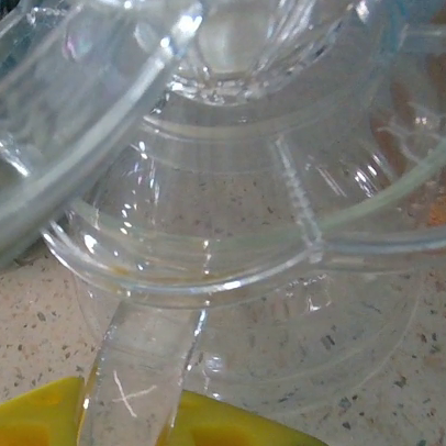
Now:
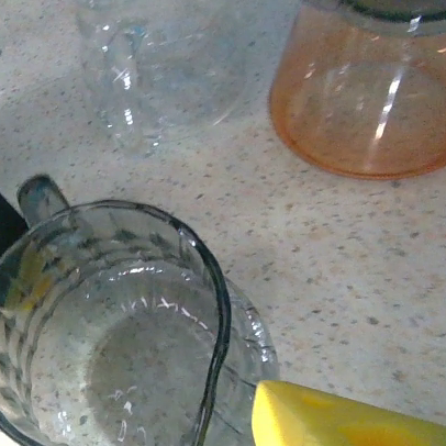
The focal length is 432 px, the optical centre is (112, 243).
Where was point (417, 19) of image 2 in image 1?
out of view
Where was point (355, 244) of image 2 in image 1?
out of view
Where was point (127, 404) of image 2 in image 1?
out of view
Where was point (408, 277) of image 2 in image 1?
out of view
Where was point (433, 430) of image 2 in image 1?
on the gripper
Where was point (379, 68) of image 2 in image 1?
out of view
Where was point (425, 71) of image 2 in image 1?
out of view
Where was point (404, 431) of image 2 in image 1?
on the gripper
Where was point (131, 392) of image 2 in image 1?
out of view
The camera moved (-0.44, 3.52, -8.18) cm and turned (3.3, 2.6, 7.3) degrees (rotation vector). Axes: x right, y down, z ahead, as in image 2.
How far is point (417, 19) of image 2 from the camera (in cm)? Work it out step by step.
Match in image 1: out of view, so can't triangulate
Estimated depth ≈ 14.0 cm
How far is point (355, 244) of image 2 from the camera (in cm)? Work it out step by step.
Match in image 1: out of view, so can't triangulate
Estimated depth ≈ 20.5 cm
